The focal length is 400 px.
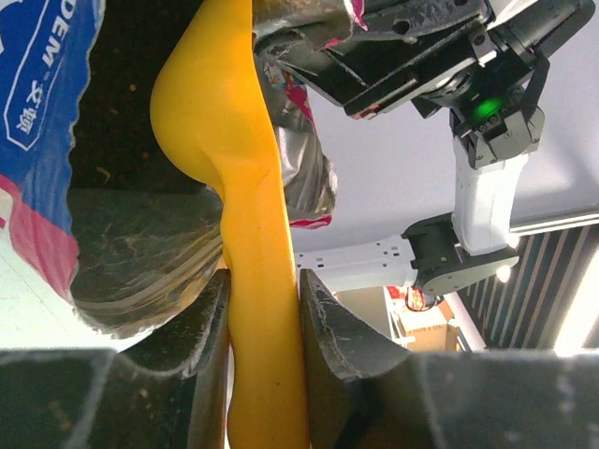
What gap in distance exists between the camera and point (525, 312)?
3.453 metres

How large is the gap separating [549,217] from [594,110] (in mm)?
253

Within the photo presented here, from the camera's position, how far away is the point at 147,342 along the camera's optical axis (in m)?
0.078

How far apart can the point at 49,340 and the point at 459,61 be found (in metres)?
0.342

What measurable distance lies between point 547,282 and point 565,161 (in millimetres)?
2668

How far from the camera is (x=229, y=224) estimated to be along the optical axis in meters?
0.130

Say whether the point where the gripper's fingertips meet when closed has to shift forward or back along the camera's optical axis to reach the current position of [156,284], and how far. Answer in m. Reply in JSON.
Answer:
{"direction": "forward", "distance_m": 0.026}

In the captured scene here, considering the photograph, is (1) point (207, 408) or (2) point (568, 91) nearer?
(1) point (207, 408)

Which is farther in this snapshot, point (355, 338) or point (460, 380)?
point (355, 338)

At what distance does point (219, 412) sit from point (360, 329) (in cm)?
3.8

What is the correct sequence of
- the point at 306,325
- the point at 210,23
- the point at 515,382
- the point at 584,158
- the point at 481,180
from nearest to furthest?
the point at 515,382, the point at 306,325, the point at 210,23, the point at 481,180, the point at 584,158

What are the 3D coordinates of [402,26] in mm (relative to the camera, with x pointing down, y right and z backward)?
(-112, 58, -229)

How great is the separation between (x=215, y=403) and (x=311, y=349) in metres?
0.025

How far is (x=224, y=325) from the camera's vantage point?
0.100m

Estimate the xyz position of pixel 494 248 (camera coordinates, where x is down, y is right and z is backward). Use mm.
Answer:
(30, 246, -522)

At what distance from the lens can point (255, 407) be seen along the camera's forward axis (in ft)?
0.348

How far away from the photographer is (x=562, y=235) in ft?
9.716

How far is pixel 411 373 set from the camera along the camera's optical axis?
3.9 centimetres

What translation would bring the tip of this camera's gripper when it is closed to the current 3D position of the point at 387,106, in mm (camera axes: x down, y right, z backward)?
(-98, 71, -128)

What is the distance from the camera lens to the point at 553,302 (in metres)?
3.109

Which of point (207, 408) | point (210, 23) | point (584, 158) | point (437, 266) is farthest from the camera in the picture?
point (584, 158)

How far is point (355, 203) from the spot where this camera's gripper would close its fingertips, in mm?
754

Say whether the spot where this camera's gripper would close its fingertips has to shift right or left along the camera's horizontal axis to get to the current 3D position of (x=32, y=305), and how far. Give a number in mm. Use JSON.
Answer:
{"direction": "left", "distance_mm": 181}

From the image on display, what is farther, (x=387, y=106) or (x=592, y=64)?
(x=592, y=64)

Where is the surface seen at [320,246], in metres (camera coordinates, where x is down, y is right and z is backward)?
(0.051, 0.047, -0.941)

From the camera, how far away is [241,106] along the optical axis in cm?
13.5

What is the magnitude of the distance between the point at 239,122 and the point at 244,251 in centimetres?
4.4
